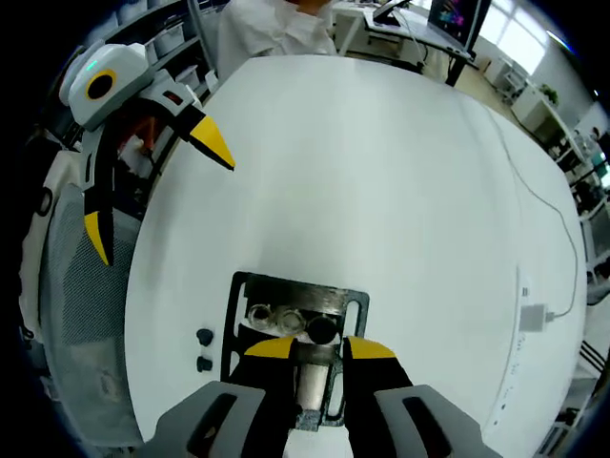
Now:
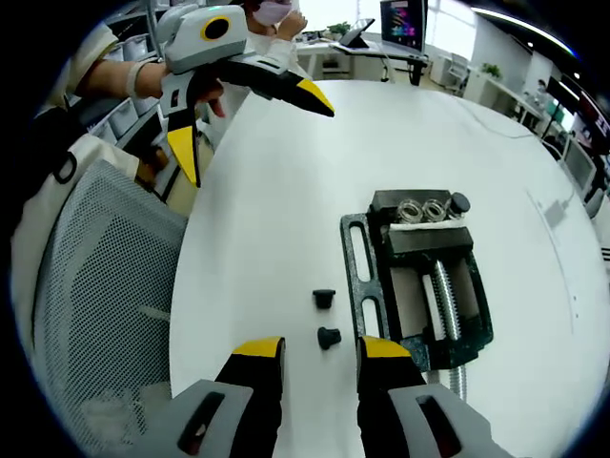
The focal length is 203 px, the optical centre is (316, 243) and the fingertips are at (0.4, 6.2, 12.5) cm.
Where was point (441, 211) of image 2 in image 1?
[300, 324]
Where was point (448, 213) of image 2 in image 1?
[306, 329]
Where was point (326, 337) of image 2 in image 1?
[199, 366]
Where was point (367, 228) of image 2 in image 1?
[247, 298]
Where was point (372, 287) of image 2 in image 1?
[238, 343]
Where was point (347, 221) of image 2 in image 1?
[240, 278]
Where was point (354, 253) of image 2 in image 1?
[235, 310]
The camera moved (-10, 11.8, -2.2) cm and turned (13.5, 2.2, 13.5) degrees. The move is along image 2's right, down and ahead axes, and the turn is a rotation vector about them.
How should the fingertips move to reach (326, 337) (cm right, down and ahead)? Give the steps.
In image 1: (199, 366)
Lens distortion: too large to triangulate
Depth ≈ 14.0 cm
Right of the camera ≈ 0.7 cm
Down from the camera ≈ 7.1 cm
From the fingertips = (right, down, depth) - fingertips = (0.7, 7.1, 14.0) - (0.4, 6.2, 12.5) = (0.3, 0.9, 1.5) cm
Between the fingers? maybe
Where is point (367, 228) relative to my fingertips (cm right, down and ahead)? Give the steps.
In image 1: (247, 298)
Lens distortion: small
Corrected for the turn = (247, 298) rotated by (-13.5, -2.2, -13.5) degrees = (253, 373)
Parallax in y = 373 - 228 = 145 px
Pixels from centre = 373 - 243 = 130 px
Depth = (focal length · move down - pixels from centre · move ahead) / parallax = (203 · 11.8 - 130 · (-2.2)) / 145 = (2395.4 - (-286)) / 145 = 2681.4 / 145 = 18.5 cm
Right of the camera = (x - centre x) · depth / focal length = (367 - 316) · 18.5 / 203 = 4.6 cm
Down from the camera = (y - centre y) · depth / focal length = (228 - 243) · 18.5 / 203 = -1.4 cm
From the fingertips = (right, down, depth) - fingertips = (4.6, -1.4, 18.5) - (0.4, 6.2, 12.5) = (4.2, -7.6, 6.0) cm
Between the fingers? no
